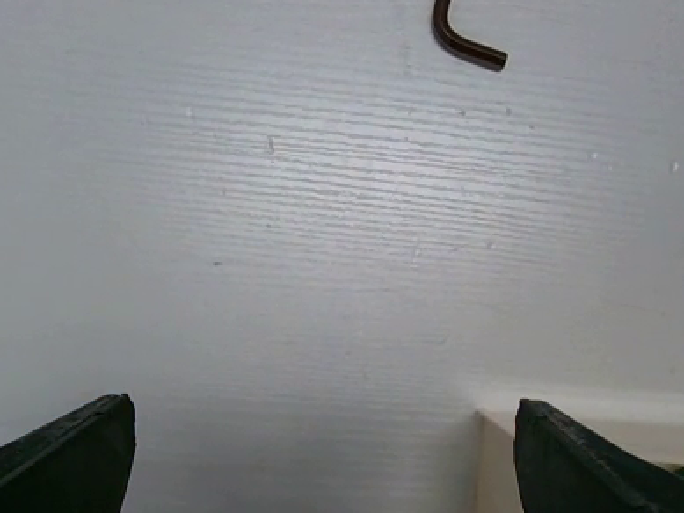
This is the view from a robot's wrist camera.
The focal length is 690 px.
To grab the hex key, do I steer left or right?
right
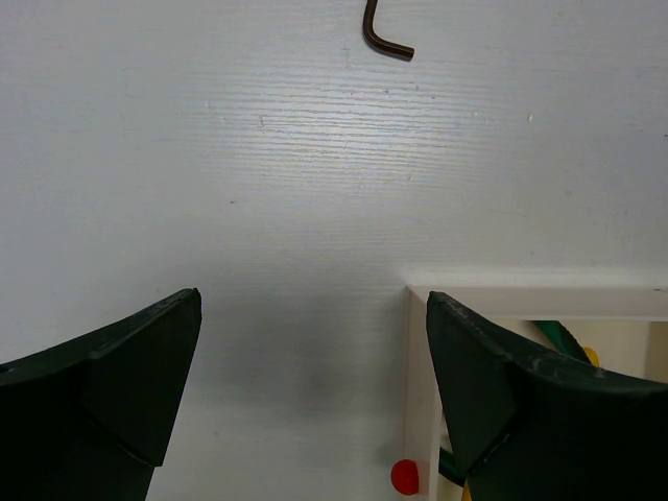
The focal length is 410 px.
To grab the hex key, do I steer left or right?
right
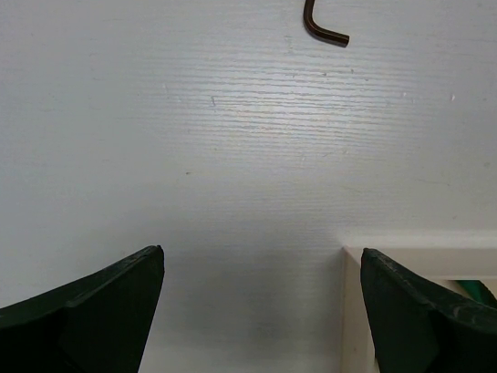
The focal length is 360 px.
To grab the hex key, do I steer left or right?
right
